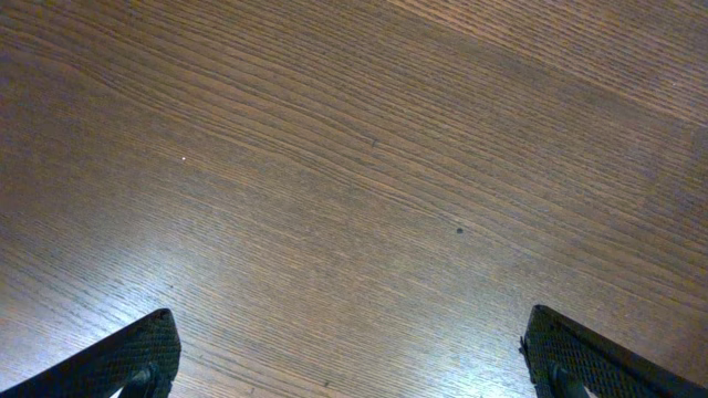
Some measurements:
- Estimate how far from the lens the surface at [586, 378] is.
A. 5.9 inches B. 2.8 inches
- B.
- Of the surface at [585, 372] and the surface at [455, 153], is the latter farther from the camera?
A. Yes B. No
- A.
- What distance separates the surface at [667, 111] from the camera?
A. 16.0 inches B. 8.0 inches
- B.
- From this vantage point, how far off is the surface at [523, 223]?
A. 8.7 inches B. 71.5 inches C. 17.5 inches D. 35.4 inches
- A.
